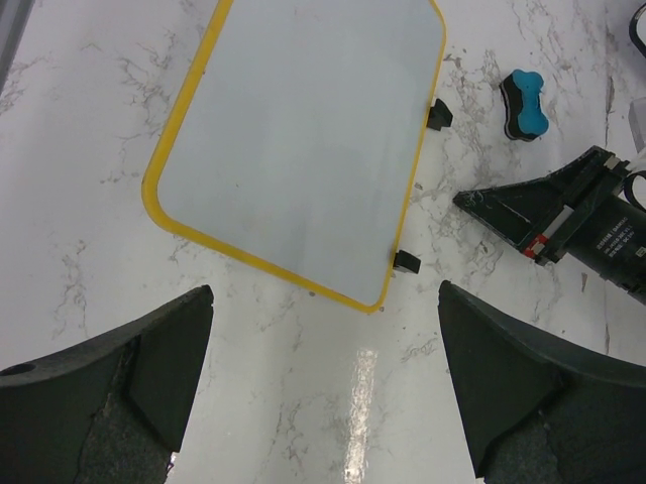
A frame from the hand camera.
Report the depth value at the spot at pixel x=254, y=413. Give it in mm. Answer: It's roughly 319 millimetres from the lens.
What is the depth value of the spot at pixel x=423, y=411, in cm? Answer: 34.9 centimetres.
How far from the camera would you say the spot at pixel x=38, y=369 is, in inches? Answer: That's 2.9 inches.
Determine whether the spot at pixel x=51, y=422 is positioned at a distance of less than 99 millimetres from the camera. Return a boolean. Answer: true
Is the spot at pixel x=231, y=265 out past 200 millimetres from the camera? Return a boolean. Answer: true
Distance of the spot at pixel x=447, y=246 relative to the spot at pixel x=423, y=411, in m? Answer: It's about 0.153 metres.
